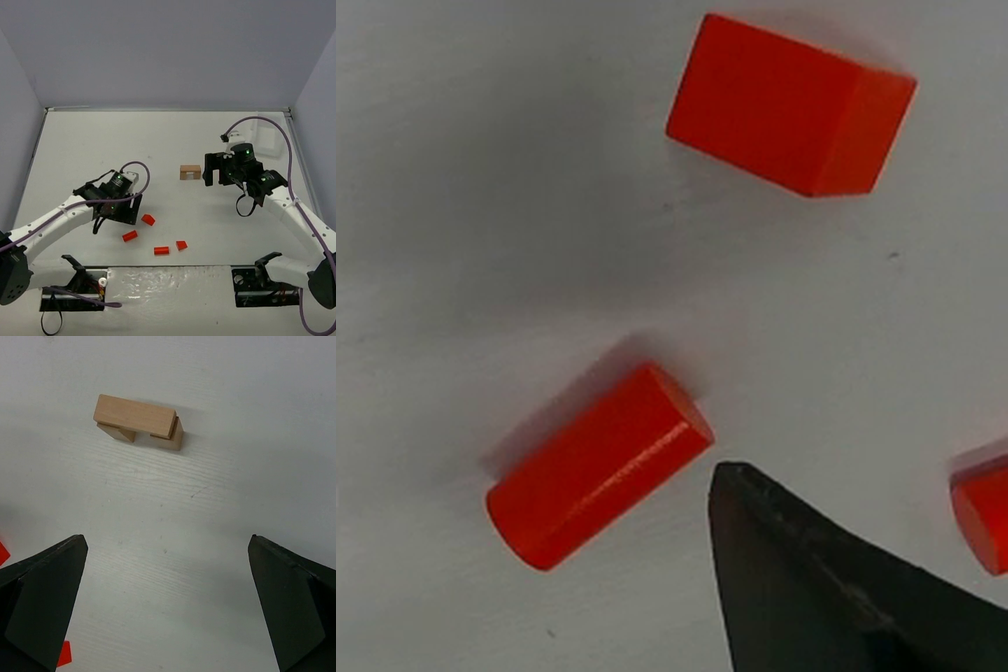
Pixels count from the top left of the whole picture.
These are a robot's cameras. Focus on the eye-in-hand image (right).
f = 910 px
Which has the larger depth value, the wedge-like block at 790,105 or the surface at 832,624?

the wedge-like block at 790,105

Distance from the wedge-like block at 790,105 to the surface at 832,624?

0.114 m

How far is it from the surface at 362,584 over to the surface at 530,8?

0.145 m

